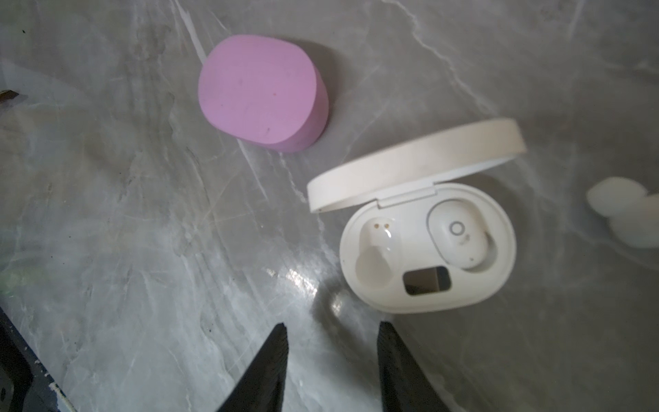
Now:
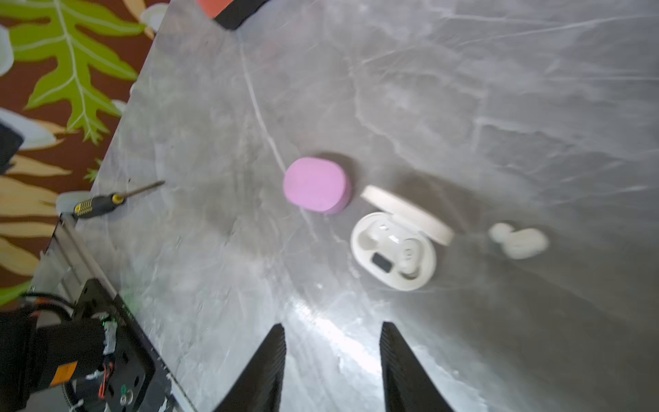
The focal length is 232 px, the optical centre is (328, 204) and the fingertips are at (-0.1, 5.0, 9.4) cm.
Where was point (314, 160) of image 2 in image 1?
[258, 39]
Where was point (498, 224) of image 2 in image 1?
[609, 180]
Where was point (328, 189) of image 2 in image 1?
[285, 101]
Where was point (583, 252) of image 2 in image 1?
out of view
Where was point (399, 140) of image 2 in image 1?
[422, 15]
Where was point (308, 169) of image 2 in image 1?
[246, 57]
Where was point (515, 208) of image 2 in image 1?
[643, 149]
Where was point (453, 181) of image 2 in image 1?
[522, 96]
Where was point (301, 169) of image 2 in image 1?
[232, 56]
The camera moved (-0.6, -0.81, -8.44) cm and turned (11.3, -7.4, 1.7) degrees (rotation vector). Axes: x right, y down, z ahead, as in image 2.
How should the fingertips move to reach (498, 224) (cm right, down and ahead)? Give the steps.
In image 1: (609, 180)
Lens distortion: small
Without the rotation = (609, 180) rotated by (-11.3, 7.4, -1.7) degrees = (695, 215)
Disparity in x = 695 - 498 = 197 px
Pixels from centre = 695 - 328 = 367 px
Depth = (focal length · move right - pixels from centre · move ahead) / disparity = (232 · (-0.6) - 367 · (-8.44)) / 197 = (-139.2 - (-3097.48)) / 197 = 2958.28 / 197 = 15.0 cm
Right of the camera = (x - centre x) · depth / focal length = (498 - 328) · 15.0 / 232 = 11.0 cm
Down from the camera = (y - centre y) · depth / focal length = (224 - 204) · 15.0 / 232 = 1.3 cm
From the fingertips = (right, down, depth) - fingertips = (11.0, 1.3, 15.0) - (-0.1, 5.0, 9.4) = (11.1, -3.7, 5.6) cm
If I closed now, would that point be between the fingertips? no
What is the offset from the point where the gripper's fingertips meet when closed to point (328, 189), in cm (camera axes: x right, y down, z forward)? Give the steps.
In image 1: (285, 101)
Lens distortion: small
Without the rotation = (285, 101) rotated by (-11.3, 7.4, -1.7) degrees = (315, 154)
Disparity in y = 154 - 189 = -35 px
Pixels from centre = 154 - 204 = -50 px
Depth = (focal length · move down - pixels from centre · move ahead) / disparity = (232 · (-0.81) - (-50) · (-8.44)) / (-35) = (-187.92 - 422) / (-35) = -609.92 / (-35) = 17.4 cm
Right of the camera = (x - centre x) · depth / focal length = (328 - 328) · 17.4 / 232 = 0.0 cm
Down from the camera = (y - centre y) · depth / focal length = (189 - 204) · 17.4 / 232 = -1.1 cm
From the fingertips = (right, down, depth) - fingertips = (0.0, -1.1, 17.4) - (-0.1, 5.0, 9.4) = (0.1, -6.1, 8.0) cm
If I closed now, would that point be between the fingertips? no
